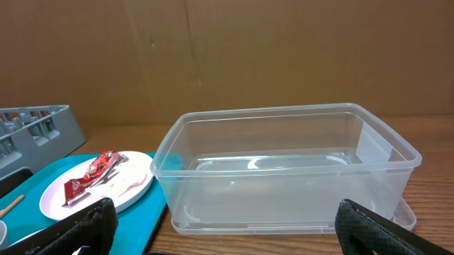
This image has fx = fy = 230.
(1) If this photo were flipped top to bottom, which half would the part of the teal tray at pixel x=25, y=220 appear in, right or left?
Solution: left
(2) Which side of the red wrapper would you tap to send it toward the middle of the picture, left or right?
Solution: left
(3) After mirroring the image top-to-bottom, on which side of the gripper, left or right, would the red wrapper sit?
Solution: left
